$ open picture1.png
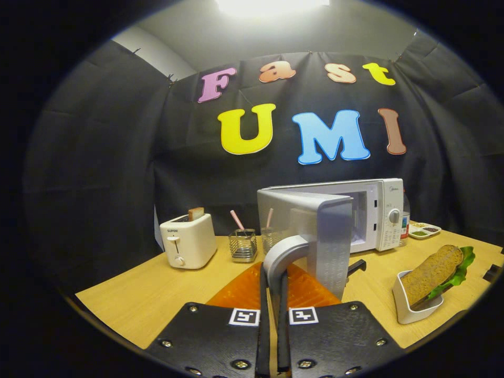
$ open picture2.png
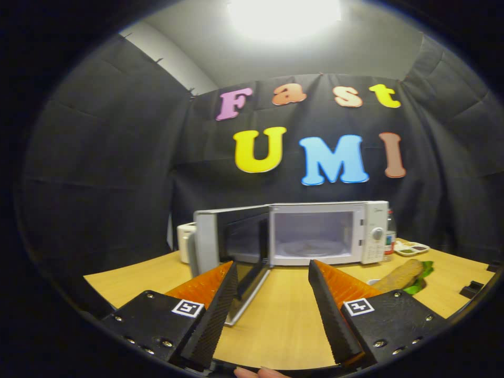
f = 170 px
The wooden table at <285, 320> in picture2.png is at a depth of 22.3 centimetres.
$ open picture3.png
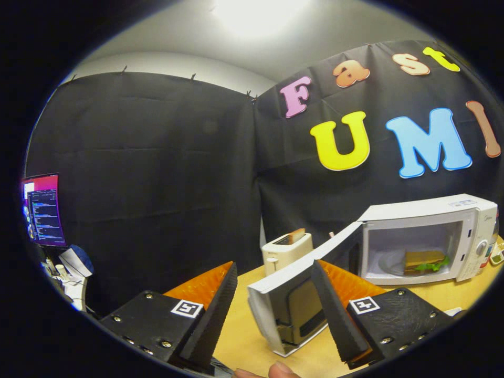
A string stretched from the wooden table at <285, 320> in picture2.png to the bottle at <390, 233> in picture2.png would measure 44.9 centimetres.
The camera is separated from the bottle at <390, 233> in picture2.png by 40.6 centimetres.
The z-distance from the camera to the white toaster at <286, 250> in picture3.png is 48.7 centimetres.
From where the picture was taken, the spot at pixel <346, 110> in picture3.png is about 65.5 centimetres away.
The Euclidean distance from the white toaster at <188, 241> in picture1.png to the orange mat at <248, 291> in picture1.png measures 41.9 centimetres.
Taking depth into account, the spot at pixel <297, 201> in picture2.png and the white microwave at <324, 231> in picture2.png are 33.1 centimetres apart.
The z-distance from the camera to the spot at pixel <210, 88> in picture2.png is 211.4 centimetres.
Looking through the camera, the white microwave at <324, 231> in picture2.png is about 51.7 centimetres away.
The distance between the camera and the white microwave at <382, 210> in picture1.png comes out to 34.7 centimetres.
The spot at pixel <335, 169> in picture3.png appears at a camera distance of 71.4 centimetres.
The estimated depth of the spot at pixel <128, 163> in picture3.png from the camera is 70.4 centimetres.
